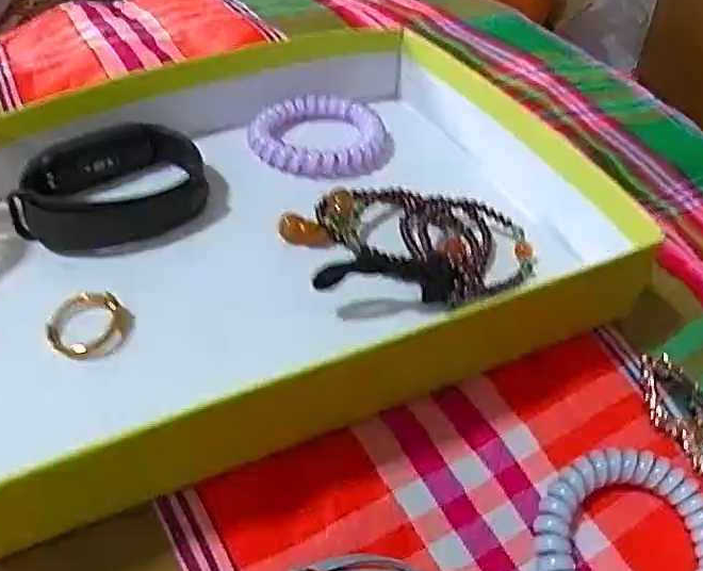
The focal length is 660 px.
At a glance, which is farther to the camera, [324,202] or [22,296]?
[324,202]

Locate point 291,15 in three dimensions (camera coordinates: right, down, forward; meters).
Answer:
(-0.030, -0.154, 0.347)

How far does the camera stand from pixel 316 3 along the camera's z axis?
36.5 cm

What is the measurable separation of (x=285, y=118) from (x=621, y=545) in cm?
19.4

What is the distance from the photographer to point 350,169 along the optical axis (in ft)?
0.77

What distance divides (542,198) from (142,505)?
0.535 ft

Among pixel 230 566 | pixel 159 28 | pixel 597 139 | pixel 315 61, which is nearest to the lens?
pixel 230 566

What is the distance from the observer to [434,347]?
5.93 inches

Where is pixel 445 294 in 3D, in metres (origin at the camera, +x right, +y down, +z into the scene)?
(0.027, 0.002, 0.187)

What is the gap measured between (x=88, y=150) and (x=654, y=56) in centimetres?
138.7

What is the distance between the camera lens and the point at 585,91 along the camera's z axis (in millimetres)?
313

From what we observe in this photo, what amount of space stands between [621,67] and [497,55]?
1.25 m

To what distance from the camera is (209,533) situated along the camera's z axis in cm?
13.8

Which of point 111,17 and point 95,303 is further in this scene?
point 111,17

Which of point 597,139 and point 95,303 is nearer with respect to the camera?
point 95,303

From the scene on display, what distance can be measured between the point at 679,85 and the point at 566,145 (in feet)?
3.97

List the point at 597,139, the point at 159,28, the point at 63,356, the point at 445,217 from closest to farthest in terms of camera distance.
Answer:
the point at 63,356, the point at 445,217, the point at 597,139, the point at 159,28

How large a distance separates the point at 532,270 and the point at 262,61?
0.13m

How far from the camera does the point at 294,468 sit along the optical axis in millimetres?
152

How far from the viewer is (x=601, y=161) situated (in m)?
0.27

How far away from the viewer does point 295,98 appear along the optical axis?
0.26m

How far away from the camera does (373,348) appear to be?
139 millimetres

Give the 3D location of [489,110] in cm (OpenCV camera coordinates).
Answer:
(5.1, -6.7, 23.6)
